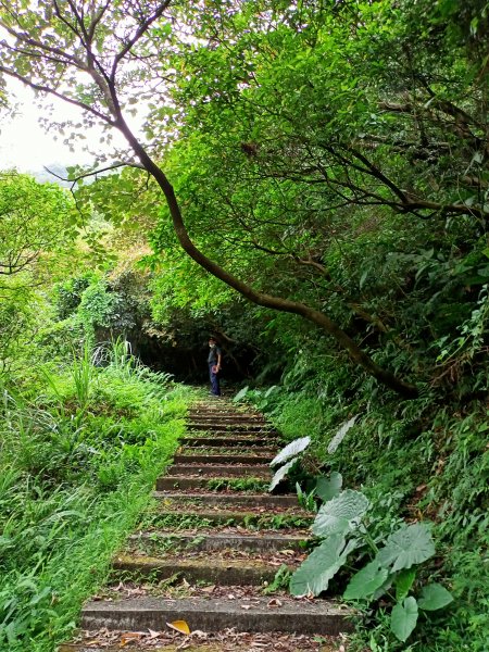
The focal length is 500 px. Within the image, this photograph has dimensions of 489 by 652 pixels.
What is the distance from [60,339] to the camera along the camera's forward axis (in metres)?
9.52

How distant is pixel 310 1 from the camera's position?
4.04m

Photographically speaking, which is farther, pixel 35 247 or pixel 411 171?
pixel 35 247

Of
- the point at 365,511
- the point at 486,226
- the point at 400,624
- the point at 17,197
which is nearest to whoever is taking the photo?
the point at 400,624

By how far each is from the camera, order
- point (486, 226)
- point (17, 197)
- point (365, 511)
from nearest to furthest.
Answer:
point (365, 511), point (486, 226), point (17, 197)

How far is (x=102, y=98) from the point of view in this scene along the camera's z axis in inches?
139

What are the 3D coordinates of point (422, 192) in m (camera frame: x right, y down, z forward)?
(1.56, -1.17, 4.37)

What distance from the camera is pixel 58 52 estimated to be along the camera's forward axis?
11.2 ft

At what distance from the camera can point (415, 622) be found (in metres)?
2.27

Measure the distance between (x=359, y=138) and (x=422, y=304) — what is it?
137 cm

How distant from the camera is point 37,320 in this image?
6.92m

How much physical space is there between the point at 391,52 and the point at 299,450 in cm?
313

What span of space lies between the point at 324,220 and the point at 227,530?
9.08 ft

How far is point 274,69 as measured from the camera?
10.1 feet

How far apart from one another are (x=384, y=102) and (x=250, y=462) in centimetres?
359

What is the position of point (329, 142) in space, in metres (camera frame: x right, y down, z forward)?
(0.56, -1.20, 3.27)

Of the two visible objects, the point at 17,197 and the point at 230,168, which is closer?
the point at 230,168

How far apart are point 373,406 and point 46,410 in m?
3.78

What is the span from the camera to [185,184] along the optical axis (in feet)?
12.5

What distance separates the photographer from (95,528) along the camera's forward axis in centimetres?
391

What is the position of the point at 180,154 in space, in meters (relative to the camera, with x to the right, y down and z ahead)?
(-0.51, -1.37, 3.98)

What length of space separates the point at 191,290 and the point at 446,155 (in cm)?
280

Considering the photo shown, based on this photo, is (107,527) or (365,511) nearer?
(365,511)
